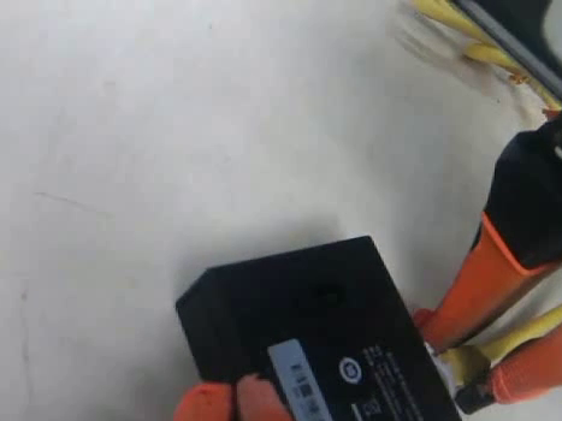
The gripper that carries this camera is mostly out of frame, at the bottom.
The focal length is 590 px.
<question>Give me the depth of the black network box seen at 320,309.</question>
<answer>That's 14.0 cm.</answer>
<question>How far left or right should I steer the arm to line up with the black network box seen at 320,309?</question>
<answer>I'd say 2.0 cm right.</answer>
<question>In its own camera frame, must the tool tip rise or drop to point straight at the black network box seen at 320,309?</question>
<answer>Up in the wrist-cam view.</answer>
